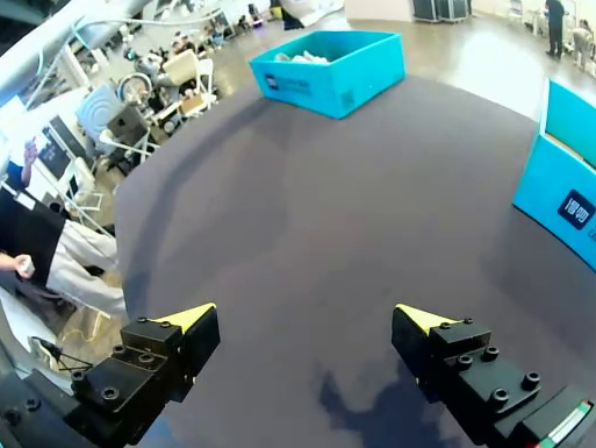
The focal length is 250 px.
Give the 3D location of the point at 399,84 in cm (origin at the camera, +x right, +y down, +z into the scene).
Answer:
(27.9, -38.9, 56.0)

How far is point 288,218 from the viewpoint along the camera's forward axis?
0.409 m

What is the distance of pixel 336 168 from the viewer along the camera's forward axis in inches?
17.40

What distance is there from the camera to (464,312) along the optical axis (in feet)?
0.779

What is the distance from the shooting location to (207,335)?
9.3 centimetres

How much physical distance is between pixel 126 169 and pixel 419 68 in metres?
3.975

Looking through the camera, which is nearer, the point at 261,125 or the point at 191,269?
the point at 191,269

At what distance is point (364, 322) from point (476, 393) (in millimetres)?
254

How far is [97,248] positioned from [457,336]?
4.777 feet

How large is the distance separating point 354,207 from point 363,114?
276mm

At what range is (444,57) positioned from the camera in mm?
2169

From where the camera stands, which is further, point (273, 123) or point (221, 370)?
point (273, 123)

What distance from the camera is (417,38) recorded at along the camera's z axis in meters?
2.726

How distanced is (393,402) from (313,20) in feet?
2.814

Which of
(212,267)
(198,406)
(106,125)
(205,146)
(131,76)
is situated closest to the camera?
(198,406)

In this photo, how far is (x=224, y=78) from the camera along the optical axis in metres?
3.635

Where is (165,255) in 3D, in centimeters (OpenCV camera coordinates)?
(-27.8, 6.6, 45.7)

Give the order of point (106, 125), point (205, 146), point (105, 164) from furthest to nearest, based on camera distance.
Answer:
1. point (105, 164)
2. point (106, 125)
3. point (205, 146)

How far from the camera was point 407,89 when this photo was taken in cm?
53.6

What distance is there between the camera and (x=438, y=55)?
2229 millimetres

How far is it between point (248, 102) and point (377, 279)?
720mm

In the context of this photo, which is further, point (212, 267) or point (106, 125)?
point (106, 125)

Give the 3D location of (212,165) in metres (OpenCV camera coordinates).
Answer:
(-0.220, -0.147, 0.586)
